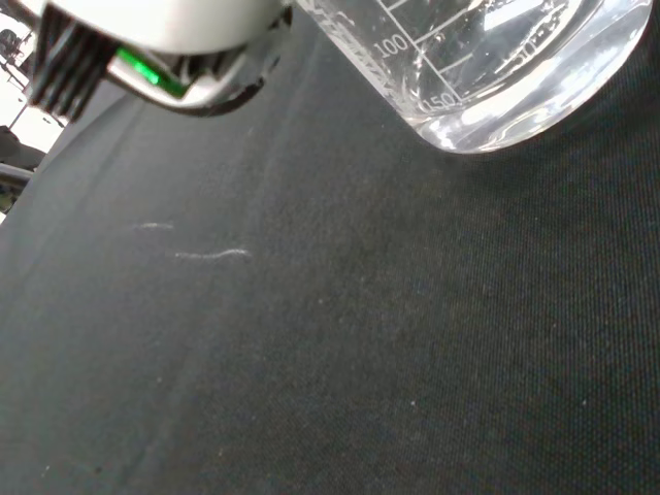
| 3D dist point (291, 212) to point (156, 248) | 9.6 centimeters |
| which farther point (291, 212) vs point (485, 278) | point (291, 212) |
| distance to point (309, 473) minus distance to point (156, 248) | -14.5 centimeters |
